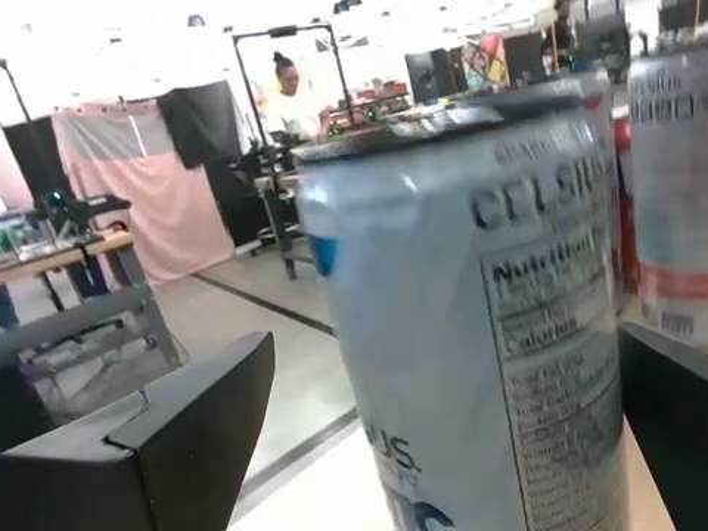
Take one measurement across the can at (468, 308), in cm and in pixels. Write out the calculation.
Actual size ≈ 4.9 cm
Edge pixels: (331, 314), (616, 302)
Size in pixels = √((616 - 331)² + (314 - 302)²) = 285 px
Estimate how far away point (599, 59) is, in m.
4.967
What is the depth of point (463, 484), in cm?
8.2
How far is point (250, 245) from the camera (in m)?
4.798
